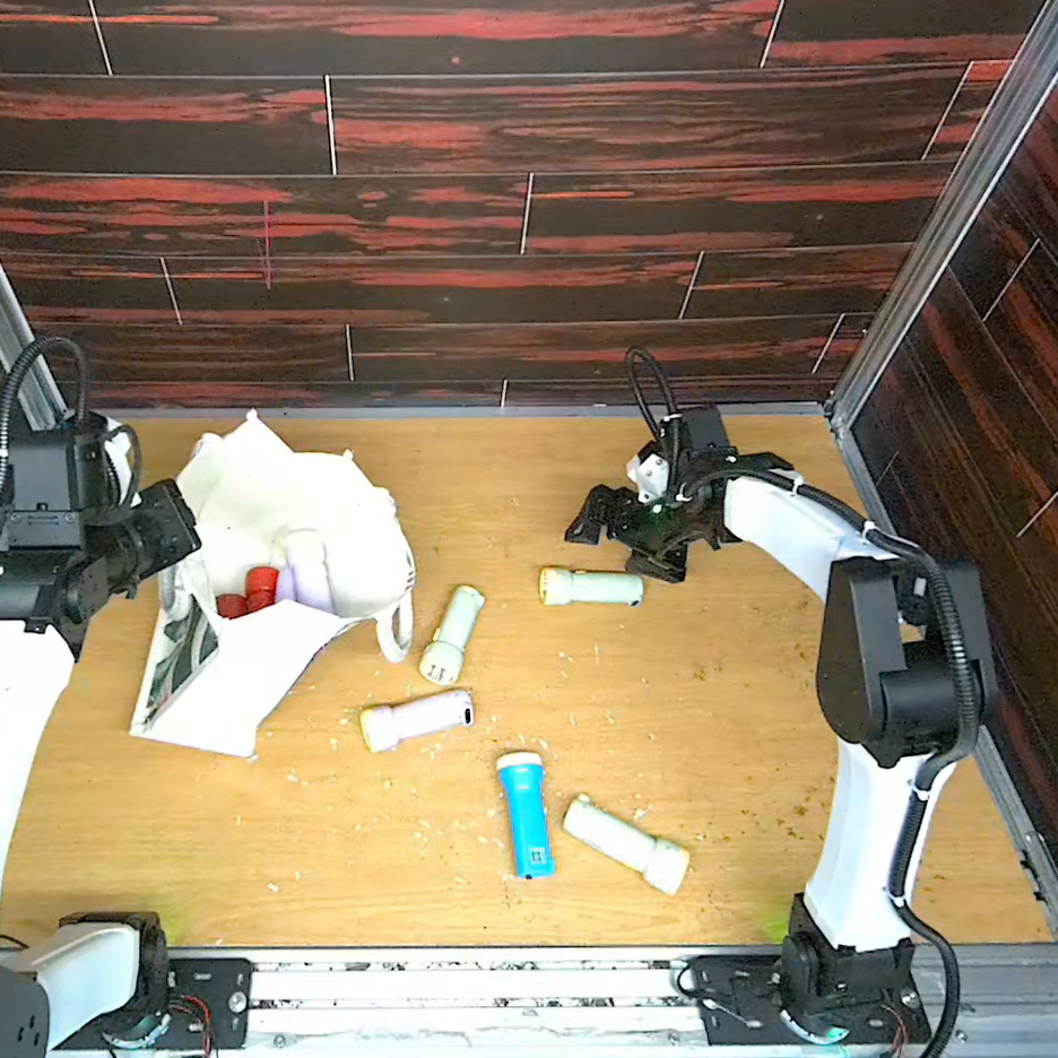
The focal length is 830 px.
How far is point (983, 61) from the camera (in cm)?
86.7
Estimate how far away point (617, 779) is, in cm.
88.4
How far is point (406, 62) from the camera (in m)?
0.851
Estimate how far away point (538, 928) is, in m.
0.793
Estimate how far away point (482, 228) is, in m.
0.995
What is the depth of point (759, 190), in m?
0.972
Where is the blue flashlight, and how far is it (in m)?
(523, 787), 0.846 m
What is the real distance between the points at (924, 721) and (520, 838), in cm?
41.4
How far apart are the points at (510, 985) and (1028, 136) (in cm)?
102.9
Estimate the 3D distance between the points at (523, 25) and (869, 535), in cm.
58.4
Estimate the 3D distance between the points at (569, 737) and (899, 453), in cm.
62.9
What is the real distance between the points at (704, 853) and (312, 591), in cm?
49.0
